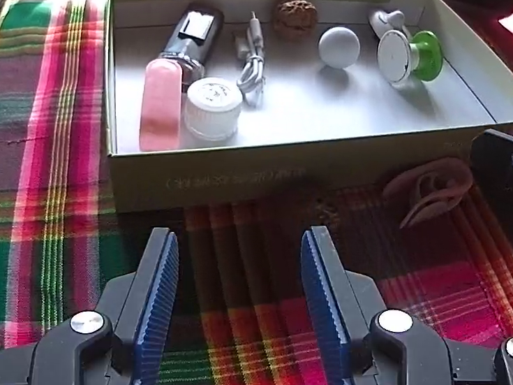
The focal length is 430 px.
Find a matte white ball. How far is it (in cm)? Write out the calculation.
Pixel: (338, 48)
Edges: (339, 26), (339, 69)
Apparent span = 69 - 26 = 43 px
Physical span: about 2.7 cm
Distance from the camera = focal length * physical span / apparent span = 430 * 2.7 / 43 = 27.0 cm
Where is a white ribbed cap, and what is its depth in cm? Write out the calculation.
Pixel: (213, 110)
Edges: (184, 103), (239, 117)
Apparent span = sqrt((239 - 184)^2 + (117 - 103)^2) = 57 px
Physical span: about 2.6 cm
Distance from the camera = focal length * physical span / apparent span = 430 * 2.6 / 57 = 19.6 cm
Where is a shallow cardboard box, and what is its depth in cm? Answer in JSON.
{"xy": [309, 172], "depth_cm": 17.8}
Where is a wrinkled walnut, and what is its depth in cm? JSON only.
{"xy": [296, 15], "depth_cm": 25.9}
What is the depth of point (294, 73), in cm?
25.5
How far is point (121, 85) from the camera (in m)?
0.228
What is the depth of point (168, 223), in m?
0.174
